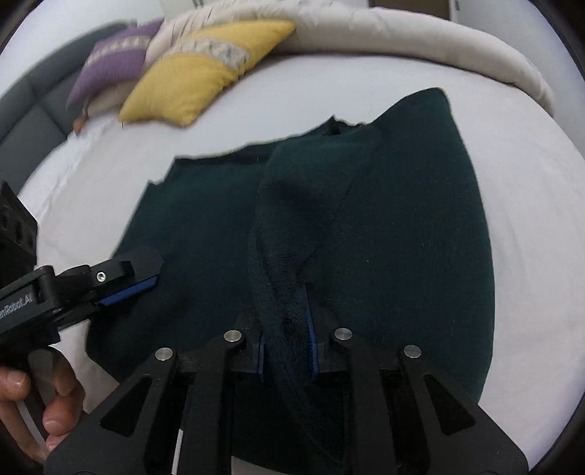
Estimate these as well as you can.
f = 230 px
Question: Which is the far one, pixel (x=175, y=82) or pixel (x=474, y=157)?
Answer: pixel (x=175, y=82)

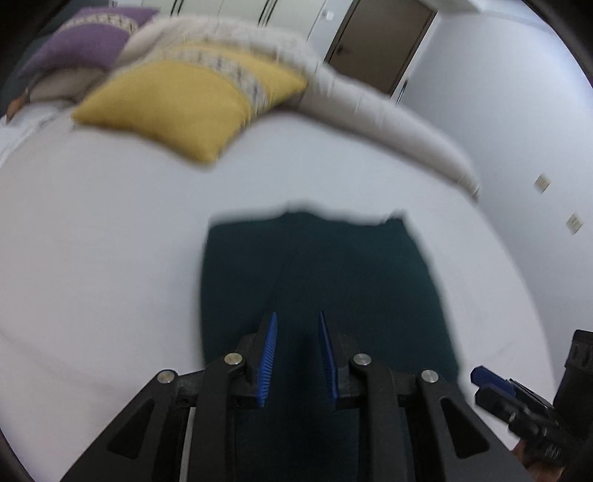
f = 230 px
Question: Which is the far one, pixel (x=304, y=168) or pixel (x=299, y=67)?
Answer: pixel (x=299, y=67)

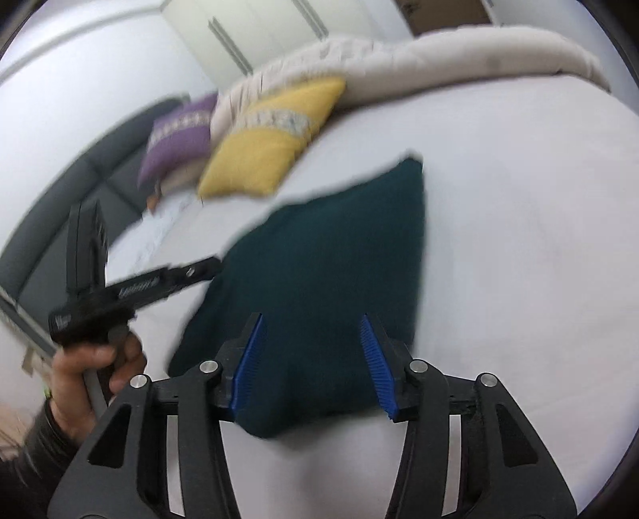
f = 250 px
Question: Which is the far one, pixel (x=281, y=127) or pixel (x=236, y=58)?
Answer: pixel (x=236, y=58)

